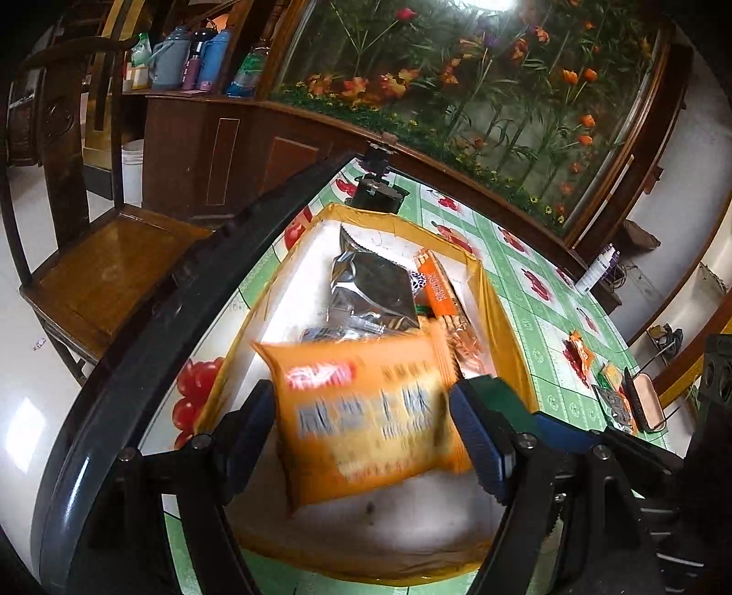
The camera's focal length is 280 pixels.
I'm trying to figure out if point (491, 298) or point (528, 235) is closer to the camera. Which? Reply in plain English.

It's point (491, 298).

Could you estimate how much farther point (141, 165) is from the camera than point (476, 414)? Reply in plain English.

Close to 38.1 in.

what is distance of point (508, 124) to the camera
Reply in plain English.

40.4 in, roughly.

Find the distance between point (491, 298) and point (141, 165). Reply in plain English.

Around 70.2 in.

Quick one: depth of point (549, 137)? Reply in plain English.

Close to 39.9 in.

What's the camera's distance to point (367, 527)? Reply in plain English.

4.5 in.

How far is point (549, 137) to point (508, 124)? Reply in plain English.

About 9.9 in, straight-line.

